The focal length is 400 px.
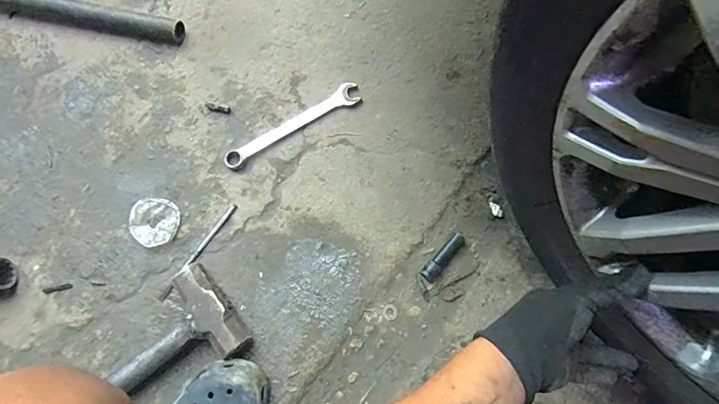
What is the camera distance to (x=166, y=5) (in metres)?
0.65

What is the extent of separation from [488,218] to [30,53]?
779mm

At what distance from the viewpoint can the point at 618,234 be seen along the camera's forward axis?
0.34 meters

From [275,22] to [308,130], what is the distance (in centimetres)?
19.9

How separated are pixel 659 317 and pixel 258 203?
18.63 inches

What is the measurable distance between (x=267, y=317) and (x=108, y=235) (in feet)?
0.86

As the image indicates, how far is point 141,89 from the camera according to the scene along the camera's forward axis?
2.050ft

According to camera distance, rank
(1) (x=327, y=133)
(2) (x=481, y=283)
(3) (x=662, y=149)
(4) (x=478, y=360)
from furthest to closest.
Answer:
(1) (x=327, y=133) → (2) (x=481, y=283) → (4) (x=478, y=360) → (3) (x=662, y=149)

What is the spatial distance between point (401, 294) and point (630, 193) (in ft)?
0.98

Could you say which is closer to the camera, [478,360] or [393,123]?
[478,360]

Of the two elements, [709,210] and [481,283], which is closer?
[709,210]

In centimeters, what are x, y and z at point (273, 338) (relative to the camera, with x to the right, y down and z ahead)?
(-11.6, 18.2, 53.8)

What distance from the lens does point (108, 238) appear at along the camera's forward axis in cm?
56.6

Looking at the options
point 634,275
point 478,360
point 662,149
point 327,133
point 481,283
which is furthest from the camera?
point 327,133

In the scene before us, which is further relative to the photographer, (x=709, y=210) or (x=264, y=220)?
(x=264, y=220)

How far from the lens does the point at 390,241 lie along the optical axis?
1.848 feet

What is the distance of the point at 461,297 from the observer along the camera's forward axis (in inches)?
21.56

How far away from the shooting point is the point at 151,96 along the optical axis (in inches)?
24.49

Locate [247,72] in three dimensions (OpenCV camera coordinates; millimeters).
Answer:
(-181, -208, 630)

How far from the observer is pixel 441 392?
29.0 centimetres

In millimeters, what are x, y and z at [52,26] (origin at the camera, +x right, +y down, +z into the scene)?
(-519, -296, 644)

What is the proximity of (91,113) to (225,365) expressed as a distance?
451mm

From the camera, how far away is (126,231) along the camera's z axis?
1.859 ft
